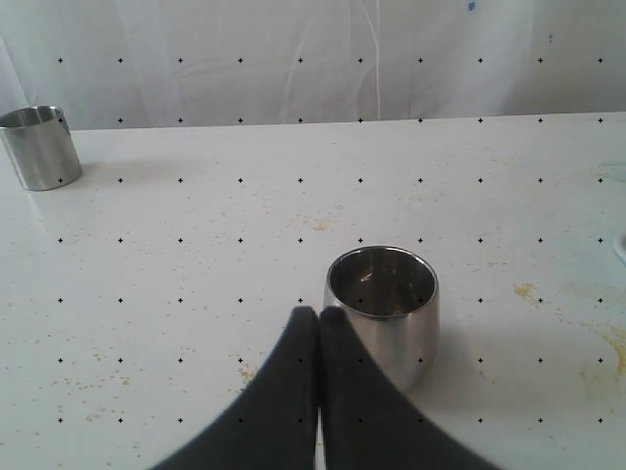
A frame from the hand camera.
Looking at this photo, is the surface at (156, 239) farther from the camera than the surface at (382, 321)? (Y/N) Y
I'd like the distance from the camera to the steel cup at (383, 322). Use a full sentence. From where the picture was taken, the steel cup at (383, 322) is about 269 mm away.
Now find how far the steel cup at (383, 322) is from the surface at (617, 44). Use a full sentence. The estimated distance from the steel cup at (383, 322) to the surface at (617, 44) is 668 mm.
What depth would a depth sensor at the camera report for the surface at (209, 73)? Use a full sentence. Looking through the camera, the surface at (209, 73) is about 757 mm away.
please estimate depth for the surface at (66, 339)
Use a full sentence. The z-distance from the camera to the surface at (66, 339) is 358 mm.
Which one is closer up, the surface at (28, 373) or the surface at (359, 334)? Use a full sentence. Of the surface at (28, 373) and the surface at (359, 334), the camera is closer to the surface at (359, 334).
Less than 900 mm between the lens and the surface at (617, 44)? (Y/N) Y
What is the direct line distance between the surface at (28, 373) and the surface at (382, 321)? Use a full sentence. In the real scene, the surface at (28, 373) and the surface at (382, 321) are separated by 246 mm, point to point.
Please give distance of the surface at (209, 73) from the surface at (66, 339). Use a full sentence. A straight line from the surface at (209, 73) to the surface at (66, 339) would be 507 mm long.
